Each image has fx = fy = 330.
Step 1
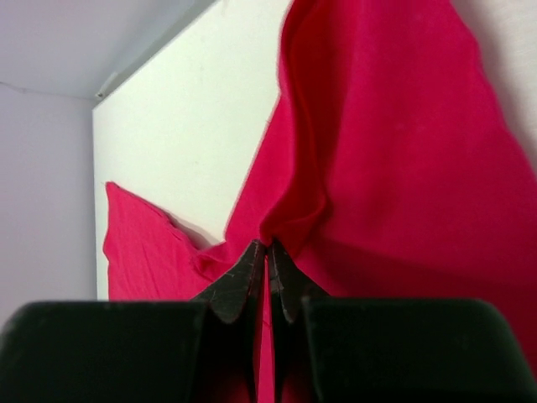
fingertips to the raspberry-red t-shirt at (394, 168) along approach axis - 0.6 cm
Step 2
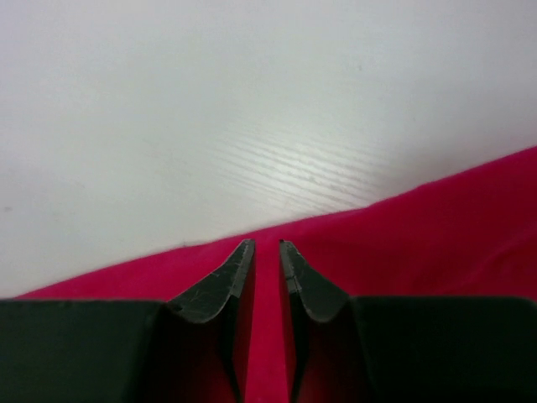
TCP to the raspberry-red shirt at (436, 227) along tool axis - 2.0 cm
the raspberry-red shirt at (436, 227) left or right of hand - right
